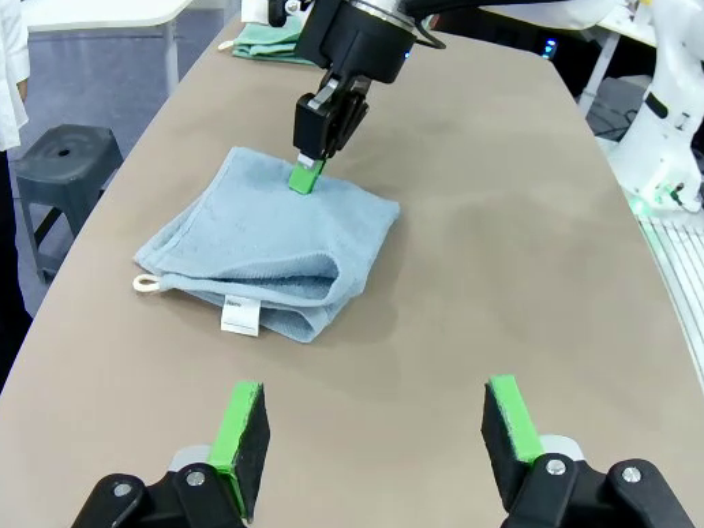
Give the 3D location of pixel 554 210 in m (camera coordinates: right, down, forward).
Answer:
(0.229, -0.061, 0.527)

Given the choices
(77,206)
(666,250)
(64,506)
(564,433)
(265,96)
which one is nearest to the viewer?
(64,506)

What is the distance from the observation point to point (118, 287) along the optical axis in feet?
1.262

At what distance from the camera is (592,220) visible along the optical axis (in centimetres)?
52.6

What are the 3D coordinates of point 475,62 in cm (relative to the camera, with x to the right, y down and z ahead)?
(20.7, -34.4, 77.6)

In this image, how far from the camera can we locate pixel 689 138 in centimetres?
71.6

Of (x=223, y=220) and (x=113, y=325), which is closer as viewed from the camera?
(x=113, y=325)

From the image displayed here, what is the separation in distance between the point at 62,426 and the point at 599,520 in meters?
0.338

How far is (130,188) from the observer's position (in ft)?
1.532

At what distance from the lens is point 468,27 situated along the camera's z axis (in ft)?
5.703

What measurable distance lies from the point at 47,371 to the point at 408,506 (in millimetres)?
281

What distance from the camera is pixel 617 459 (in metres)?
0.328

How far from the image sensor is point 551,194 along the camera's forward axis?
1.797 feet

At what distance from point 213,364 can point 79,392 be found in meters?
0.105

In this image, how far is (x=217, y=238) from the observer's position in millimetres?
422

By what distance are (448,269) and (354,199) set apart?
11.2cm

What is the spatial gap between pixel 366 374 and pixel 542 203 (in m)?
0.307

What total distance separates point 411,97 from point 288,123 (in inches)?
7.38

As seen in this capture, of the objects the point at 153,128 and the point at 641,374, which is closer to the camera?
the point at 641,374

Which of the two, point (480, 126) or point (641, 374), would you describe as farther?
point (480, 126)

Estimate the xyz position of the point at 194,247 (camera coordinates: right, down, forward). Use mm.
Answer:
(-136, -14, 413)

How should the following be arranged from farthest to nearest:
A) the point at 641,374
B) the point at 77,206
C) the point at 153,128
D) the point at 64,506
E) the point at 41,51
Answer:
the point at 41,51 > the point at 77,206 > the point at 153,128 > the point at 641,374 > the point at 64,506

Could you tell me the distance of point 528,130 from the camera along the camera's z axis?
2.106 feet
